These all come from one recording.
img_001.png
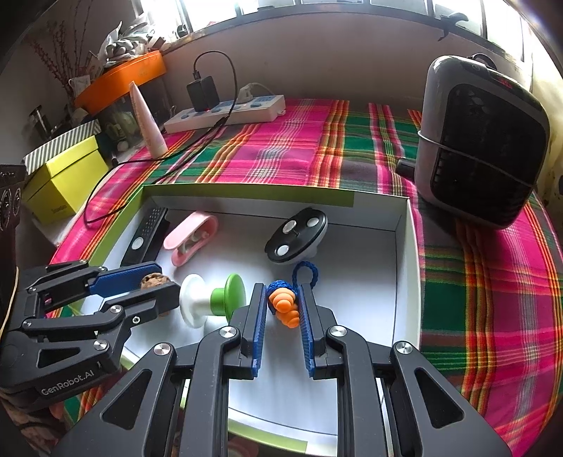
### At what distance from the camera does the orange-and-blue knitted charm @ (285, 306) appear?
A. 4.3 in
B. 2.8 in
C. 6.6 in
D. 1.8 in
A

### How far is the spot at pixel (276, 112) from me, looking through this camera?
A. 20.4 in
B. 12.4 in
B

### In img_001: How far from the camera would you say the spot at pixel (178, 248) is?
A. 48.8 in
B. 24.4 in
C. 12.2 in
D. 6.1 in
D

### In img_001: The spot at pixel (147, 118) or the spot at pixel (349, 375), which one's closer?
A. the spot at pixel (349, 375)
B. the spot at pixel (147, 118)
A

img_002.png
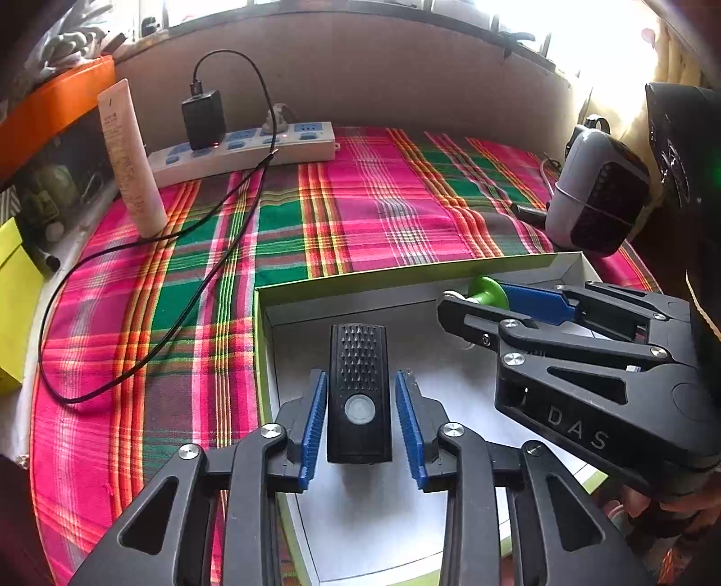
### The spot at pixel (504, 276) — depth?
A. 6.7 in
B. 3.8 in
A

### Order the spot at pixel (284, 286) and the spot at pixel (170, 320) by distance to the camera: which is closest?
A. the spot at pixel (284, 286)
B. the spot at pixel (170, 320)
A

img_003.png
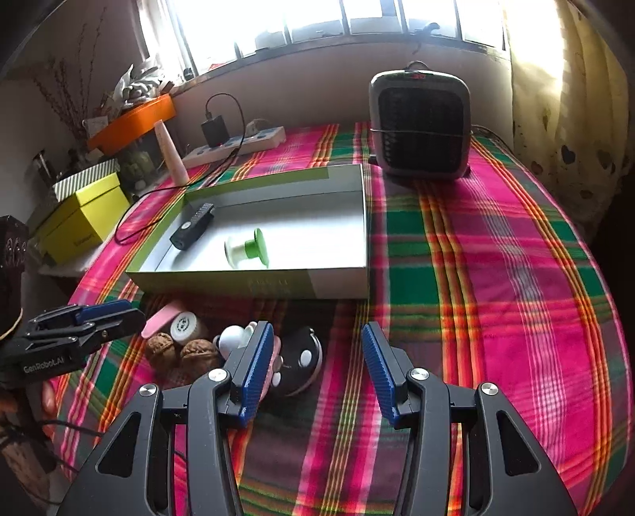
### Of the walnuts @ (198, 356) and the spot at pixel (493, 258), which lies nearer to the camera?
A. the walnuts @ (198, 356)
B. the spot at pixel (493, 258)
A

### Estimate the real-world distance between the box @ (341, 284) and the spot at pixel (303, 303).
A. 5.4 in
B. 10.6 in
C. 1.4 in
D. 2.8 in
C

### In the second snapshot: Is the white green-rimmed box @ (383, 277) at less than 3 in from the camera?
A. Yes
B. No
B

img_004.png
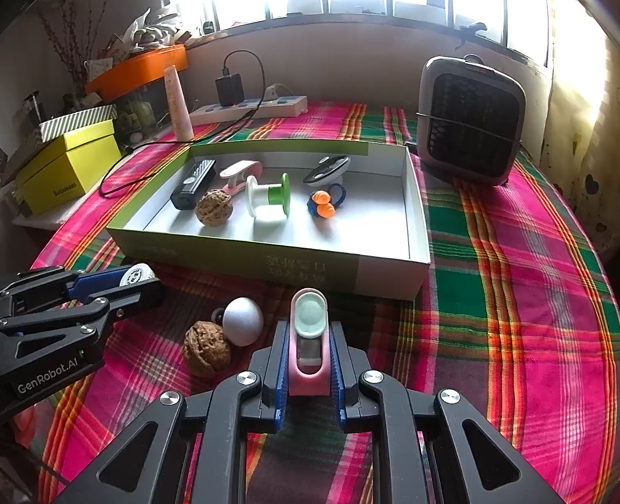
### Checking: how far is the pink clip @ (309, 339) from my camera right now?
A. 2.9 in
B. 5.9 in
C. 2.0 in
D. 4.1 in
D

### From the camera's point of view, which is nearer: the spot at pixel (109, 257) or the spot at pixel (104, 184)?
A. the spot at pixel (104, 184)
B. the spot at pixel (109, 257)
B

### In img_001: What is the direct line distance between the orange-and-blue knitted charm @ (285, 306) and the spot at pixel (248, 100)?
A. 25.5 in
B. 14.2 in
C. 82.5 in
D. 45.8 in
B

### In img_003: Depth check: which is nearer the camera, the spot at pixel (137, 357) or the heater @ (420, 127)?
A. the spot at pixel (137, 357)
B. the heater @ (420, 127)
A

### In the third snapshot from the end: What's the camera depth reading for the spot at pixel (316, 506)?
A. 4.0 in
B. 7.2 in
A

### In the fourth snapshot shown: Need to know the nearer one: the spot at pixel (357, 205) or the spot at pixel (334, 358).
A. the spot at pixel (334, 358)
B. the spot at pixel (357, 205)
A

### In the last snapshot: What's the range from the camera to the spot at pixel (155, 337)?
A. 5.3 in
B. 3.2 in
A

